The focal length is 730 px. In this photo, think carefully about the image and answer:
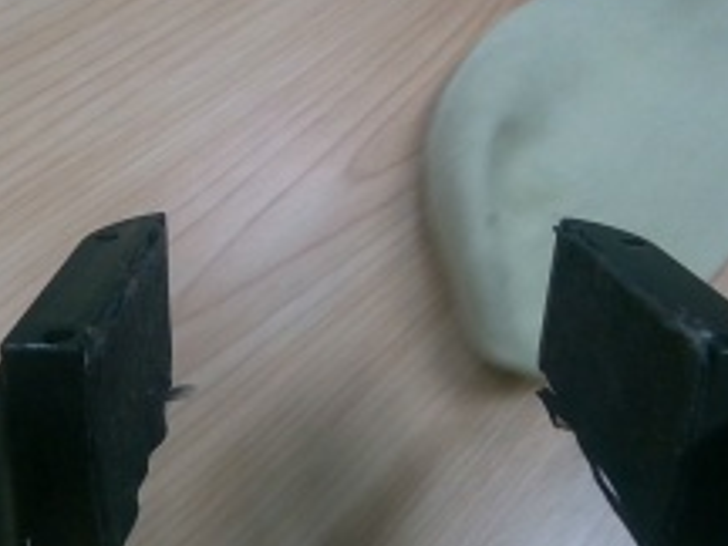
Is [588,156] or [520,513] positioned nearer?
[520,513]

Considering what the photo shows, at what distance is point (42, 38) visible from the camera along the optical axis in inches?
6.45

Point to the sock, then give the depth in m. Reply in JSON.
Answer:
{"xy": [675, 99], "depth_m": 0.188}

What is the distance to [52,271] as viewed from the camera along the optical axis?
0.135 m

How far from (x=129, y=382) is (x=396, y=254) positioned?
80 millimetres

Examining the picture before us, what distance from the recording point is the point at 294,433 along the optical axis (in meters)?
0.129

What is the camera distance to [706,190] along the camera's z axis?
0.573ft

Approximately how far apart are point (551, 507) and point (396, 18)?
0.402ft

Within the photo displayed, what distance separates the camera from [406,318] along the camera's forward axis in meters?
0.145

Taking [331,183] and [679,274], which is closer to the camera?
[679,274]

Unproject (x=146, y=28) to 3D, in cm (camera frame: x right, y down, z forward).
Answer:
(-5.3, -5.9, 17.1)

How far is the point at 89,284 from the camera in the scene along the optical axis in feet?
0.259

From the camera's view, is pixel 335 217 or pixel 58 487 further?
pixel 335 217

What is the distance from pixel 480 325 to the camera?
0.478 feet

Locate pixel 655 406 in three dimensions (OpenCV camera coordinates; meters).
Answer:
(0.031, 0.014, 0.081)

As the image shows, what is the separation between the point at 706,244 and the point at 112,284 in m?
0.135

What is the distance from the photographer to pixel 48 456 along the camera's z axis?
2.74 inches

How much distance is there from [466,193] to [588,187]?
0.032 metres
